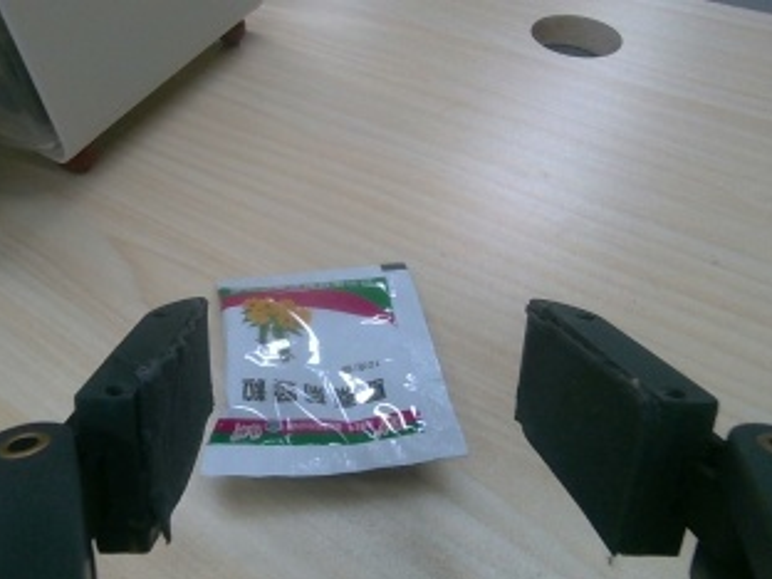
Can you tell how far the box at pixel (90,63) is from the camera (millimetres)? 205 mm
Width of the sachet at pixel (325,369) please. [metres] 0.065 m
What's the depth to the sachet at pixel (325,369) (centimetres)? 16.3 cm
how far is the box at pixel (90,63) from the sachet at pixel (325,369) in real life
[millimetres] 149 mm
